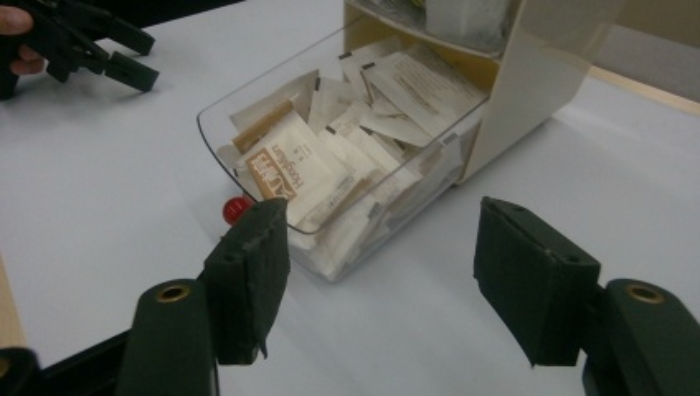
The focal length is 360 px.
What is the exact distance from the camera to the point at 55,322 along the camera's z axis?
191 mm

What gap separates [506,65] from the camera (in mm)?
175

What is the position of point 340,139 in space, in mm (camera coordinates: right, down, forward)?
(-5, -34, 208)

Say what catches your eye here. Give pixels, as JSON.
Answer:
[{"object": "small red round knob", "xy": [235, 208]}]

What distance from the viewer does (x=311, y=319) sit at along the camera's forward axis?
7.63 inches

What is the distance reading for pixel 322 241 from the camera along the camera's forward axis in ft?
0.648

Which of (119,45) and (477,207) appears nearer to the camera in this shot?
(477,207)

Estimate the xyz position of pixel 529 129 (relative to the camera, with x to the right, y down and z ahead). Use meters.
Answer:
(0.134, -0.051, 0.267)

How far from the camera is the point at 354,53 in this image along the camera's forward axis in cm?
25.4

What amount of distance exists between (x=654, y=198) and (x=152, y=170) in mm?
367

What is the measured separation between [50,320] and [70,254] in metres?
0.043

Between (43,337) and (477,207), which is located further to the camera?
(477,207)

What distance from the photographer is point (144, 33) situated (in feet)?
1.260

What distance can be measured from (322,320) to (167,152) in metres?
0.188

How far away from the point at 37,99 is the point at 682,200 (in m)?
0.540

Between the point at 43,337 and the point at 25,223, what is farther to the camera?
the point at 25,223

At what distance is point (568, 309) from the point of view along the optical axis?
0.225 feet

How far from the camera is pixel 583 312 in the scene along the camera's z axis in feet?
0.224
